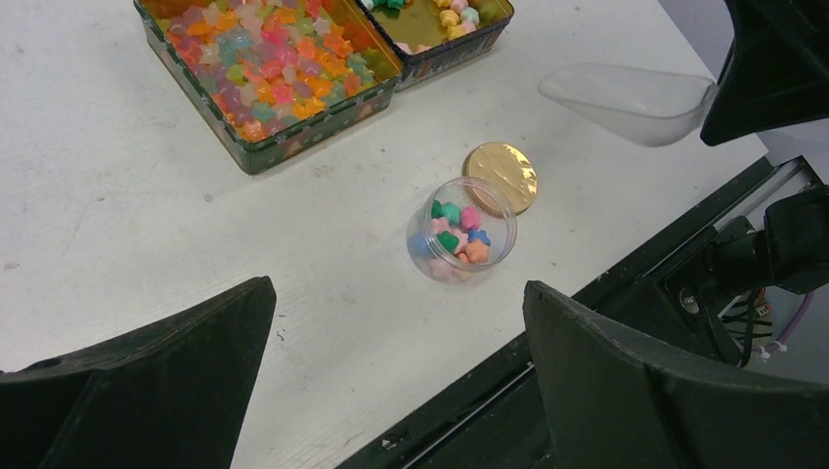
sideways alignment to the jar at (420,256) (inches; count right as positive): 0.4
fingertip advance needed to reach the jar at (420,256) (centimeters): 15.0
